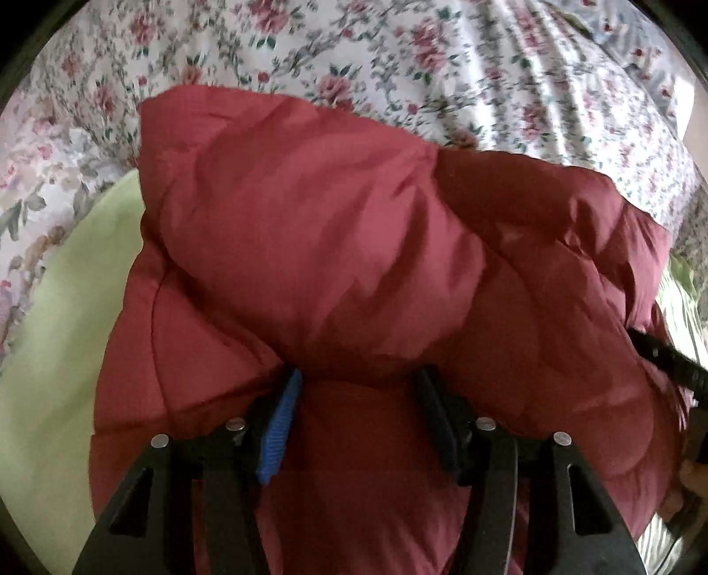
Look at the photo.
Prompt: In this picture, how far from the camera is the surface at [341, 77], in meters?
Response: About 0.189 m from the camera.

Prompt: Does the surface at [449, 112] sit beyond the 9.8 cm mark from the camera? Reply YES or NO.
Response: YES

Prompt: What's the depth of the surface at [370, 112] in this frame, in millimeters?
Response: That's 220 mm.

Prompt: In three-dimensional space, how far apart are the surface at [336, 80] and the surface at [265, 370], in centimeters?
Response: It comes to 24.8 cm.

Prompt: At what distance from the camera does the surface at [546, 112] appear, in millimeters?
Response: Roughly 196 mm.

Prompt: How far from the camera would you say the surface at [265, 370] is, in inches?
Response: The depth is 4.2 in.

